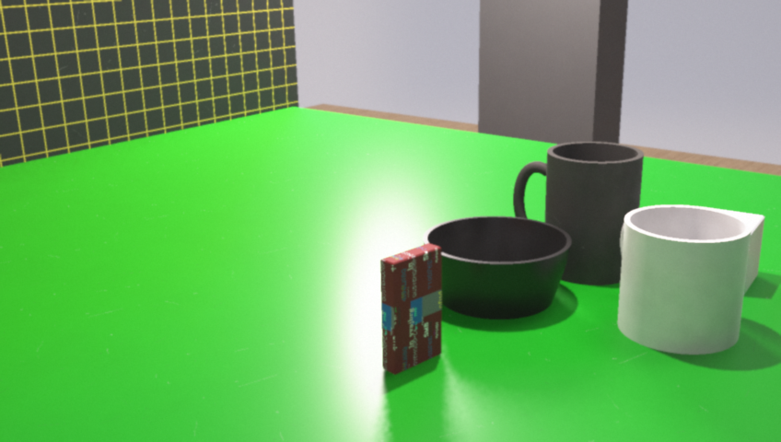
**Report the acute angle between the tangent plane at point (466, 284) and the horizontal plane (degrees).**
76

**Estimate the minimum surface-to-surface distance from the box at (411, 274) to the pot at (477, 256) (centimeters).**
4.9

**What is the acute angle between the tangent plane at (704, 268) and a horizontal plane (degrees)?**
90

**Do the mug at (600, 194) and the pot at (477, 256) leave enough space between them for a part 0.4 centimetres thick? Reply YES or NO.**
YES

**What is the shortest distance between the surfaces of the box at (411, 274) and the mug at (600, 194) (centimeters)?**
16.4

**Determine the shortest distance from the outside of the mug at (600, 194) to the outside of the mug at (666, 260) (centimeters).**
0.9

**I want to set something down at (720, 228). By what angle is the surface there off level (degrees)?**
90

